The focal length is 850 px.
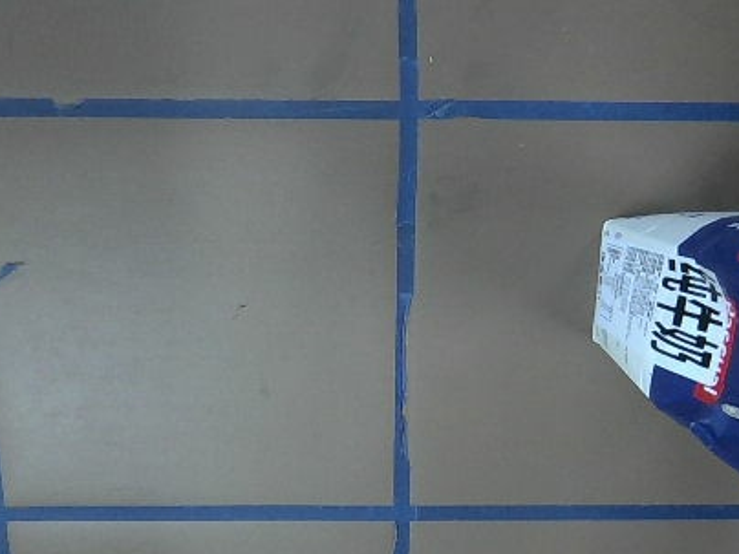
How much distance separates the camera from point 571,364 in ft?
1.603

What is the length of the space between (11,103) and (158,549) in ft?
0.895

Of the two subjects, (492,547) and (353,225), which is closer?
(353,225)

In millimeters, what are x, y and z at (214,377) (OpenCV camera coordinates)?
(-90, 59, 498)

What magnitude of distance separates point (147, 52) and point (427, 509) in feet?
1.005

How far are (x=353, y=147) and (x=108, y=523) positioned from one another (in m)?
0.272

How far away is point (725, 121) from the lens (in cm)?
45.8

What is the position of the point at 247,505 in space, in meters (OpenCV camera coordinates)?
(-0.074, 0.139, 0.513)

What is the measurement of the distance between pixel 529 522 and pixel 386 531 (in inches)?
3.46

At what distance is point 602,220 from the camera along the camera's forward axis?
18.57 inches

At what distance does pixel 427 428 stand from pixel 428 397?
2.0 centimetres

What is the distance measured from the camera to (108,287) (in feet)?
1.605

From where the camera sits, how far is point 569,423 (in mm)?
496

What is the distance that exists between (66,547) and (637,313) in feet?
1.209

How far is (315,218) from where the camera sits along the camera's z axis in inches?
18.79

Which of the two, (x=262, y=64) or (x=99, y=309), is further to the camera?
(x=99, y=309)

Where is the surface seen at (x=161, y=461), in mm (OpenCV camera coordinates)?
(-124, 111, 509)

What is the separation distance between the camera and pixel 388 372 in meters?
0.494

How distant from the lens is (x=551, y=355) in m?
0.488

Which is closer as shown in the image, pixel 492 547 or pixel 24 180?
pixel 24 180

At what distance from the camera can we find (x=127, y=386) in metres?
0.500
